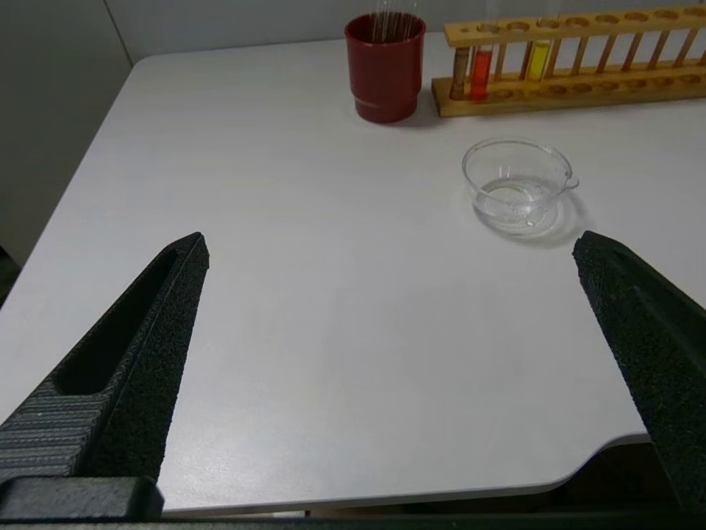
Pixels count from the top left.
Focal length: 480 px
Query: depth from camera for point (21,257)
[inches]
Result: about 42.1 inches
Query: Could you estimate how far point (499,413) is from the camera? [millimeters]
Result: about 292 millimeters
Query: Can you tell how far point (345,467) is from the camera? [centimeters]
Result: about 27.7 centimeters
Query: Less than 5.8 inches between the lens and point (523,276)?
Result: nope
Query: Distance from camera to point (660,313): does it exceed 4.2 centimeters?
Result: yep
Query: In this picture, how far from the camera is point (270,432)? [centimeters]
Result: about 29.4 centimeters
